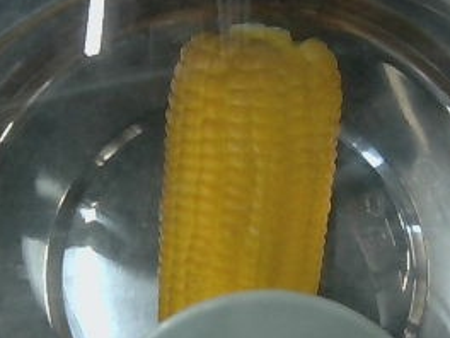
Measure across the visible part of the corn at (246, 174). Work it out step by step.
True span ≈ 4.9 cm
Edges: (163, 169), (332, 180)
Span in the image = √((332 - 163)² + (180 - 169)²) = 169 px
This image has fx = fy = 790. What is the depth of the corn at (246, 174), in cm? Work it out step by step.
Distance from the camera = focal length × true span / span in the image = 790 × 4.9 / 169 = 22.9 cm
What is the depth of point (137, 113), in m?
0.269
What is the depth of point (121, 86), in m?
0.257
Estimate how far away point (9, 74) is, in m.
0.203
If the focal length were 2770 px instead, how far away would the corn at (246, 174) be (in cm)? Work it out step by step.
Distance from the camera = focal length × true span / span in the image = 2770 × 4.9 / 169 = 80.3 cm
